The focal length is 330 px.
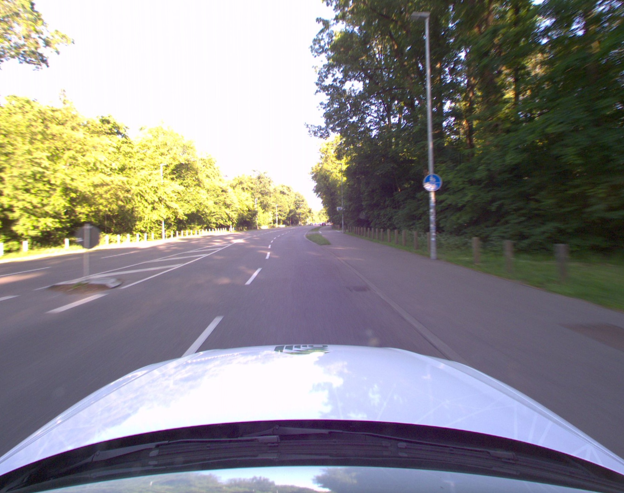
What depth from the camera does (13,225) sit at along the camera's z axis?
61.9 ft

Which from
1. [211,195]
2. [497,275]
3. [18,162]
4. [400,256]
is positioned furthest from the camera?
[211,195]

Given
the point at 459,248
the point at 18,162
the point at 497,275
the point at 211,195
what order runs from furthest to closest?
the point at 211,195 > the point at 18,162 > the point at 459,248 > the point at 497,275

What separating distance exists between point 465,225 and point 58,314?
51.3 ft

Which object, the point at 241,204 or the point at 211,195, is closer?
the point at 211,195

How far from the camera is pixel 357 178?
26.6 metres

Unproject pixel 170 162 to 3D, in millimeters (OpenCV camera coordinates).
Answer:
(-16903, -9929, 37409)

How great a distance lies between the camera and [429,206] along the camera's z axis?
1800 centimetres

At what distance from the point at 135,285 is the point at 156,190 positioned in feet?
98.2

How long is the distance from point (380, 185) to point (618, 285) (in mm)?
22781

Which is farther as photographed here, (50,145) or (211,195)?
(211,195)

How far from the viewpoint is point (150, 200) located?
33402 millimetres

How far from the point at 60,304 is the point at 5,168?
2210 centimetres

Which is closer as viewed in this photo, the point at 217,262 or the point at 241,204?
the point at 217,262

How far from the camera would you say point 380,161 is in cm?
2762

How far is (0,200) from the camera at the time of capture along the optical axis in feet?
56.9

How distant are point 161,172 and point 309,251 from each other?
2720 cm

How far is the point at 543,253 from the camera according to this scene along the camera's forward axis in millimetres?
10715

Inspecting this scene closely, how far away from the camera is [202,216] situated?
53885mm

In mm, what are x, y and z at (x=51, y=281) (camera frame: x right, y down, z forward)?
(-7180, 941, 8778)

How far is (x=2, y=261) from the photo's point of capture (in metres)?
14.2

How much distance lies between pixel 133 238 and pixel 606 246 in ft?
112

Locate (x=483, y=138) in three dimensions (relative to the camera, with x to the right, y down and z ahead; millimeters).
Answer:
(7133, -4519, 13758)
